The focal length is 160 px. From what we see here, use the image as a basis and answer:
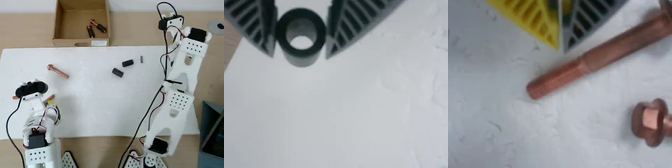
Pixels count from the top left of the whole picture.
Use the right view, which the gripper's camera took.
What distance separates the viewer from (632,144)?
146 millimetres

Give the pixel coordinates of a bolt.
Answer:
[595,61]
